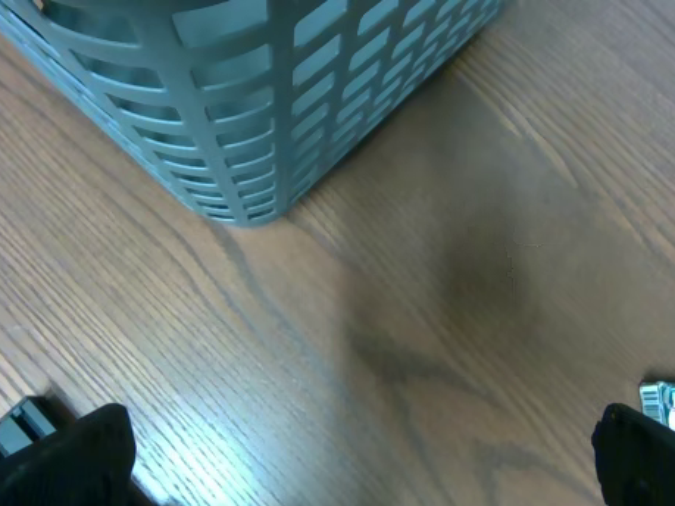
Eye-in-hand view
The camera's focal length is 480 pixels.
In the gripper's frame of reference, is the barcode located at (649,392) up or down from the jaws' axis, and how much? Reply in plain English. The TCP, moving up or down in the tool frame to center on the barcode located at (649,392), needs to go 16.2 cm down.
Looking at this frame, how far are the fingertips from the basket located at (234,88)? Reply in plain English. The separation between the fingertips and the basket located at (234,88) measures 12.8 cm.
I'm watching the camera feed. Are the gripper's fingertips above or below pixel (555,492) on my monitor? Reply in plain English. The gripper's fingertips appear above pixel (555,492) in the picture.
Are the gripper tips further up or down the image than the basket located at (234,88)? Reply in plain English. In the image, the gripper tips appear further down.
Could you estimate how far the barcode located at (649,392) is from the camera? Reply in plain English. The barcode located at (649,392) sits 34.6 cm from the camera.
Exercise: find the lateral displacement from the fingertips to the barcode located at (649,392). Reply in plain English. The left-right offset of the barcode located at (649,392) with respect to the end effector is 21.1 cm to the right.
